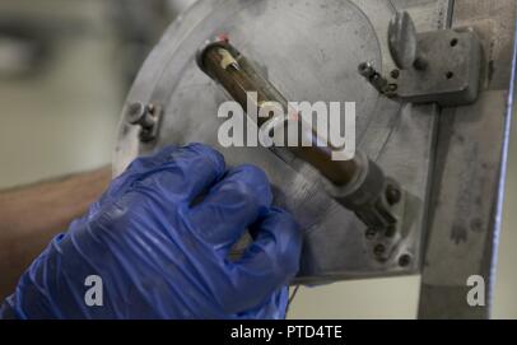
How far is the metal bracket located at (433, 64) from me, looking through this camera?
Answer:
39.6 cm.
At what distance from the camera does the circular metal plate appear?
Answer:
45.2 cm.
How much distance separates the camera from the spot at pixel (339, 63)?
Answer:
43.2 cm.
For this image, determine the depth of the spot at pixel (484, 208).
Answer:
37.3 cm.
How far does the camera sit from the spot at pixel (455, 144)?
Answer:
39.0 cm.
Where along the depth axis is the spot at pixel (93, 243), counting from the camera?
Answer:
40.6 cm.
